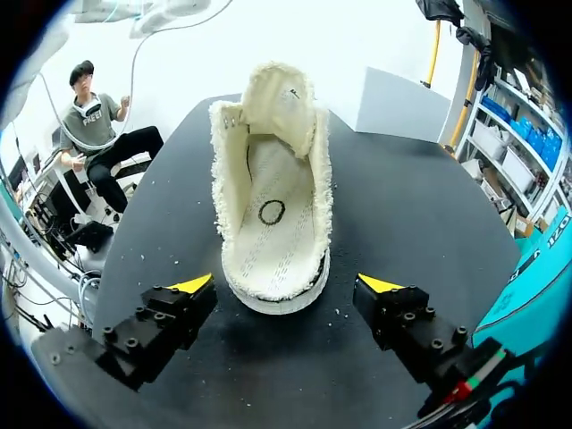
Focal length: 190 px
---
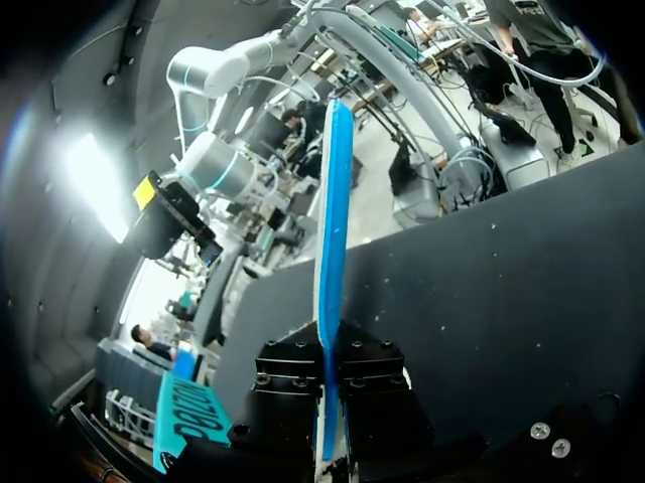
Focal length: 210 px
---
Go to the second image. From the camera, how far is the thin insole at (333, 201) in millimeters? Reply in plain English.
82 millimetres from the camera.
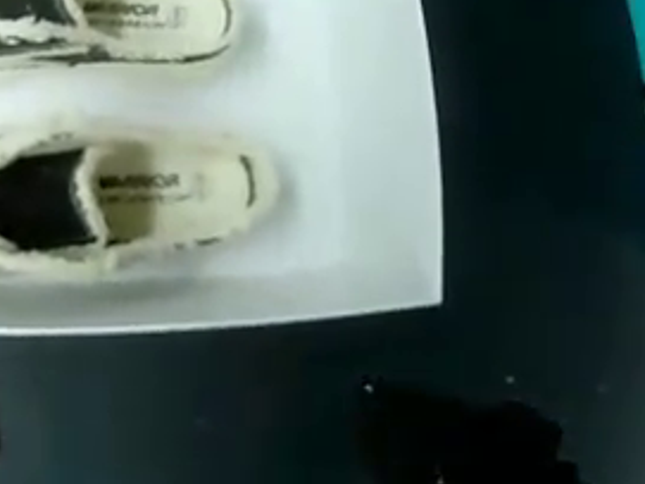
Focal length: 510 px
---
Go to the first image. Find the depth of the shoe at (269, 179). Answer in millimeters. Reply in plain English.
It's about 206 millimetres away.
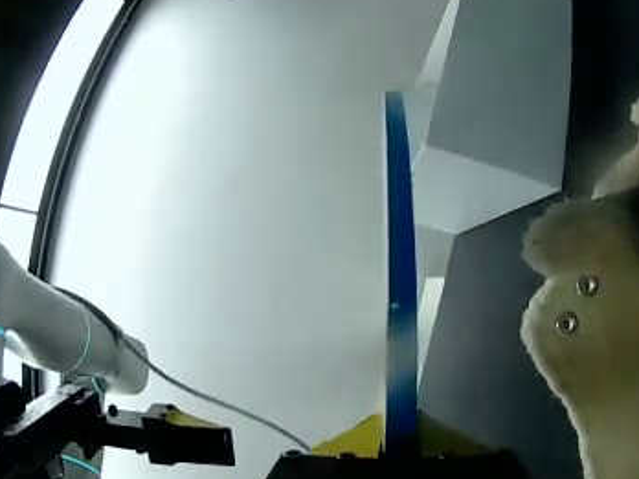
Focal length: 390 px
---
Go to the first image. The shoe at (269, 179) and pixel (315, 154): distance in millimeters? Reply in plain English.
My estimate is 92 millimetres.
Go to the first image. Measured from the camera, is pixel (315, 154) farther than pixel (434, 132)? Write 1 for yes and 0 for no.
0
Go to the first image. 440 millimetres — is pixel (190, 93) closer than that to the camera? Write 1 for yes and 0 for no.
0
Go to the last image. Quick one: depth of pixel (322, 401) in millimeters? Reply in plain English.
That's 1562 millimetres.
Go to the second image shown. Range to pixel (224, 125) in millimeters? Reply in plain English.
The depth is 4202 millimetres.
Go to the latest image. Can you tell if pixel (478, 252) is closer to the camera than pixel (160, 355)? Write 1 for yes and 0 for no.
1
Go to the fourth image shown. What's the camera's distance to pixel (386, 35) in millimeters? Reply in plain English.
Around 1628 millimetres.
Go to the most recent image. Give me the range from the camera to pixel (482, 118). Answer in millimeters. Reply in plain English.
I'd say 328 millimetres.
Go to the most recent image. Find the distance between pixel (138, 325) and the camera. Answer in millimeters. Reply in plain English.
Estimated at 1655 millimetres.
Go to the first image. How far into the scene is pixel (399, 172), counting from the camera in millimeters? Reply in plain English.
Approximately 249 millimetres.
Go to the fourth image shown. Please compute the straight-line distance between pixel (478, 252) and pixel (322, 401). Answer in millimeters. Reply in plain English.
They're about 1251 millimetres apart.
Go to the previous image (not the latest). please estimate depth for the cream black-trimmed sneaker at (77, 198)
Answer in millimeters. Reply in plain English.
Maybe 237 millimetres.
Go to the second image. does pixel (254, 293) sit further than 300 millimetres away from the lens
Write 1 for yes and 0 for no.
1
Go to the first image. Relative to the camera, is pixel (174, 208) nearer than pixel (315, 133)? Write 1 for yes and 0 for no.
0
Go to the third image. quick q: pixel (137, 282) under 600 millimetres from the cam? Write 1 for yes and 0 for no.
1
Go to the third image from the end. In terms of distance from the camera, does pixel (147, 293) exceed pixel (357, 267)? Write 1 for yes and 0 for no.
1
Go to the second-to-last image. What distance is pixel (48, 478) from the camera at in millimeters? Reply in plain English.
312 millimetres or so.
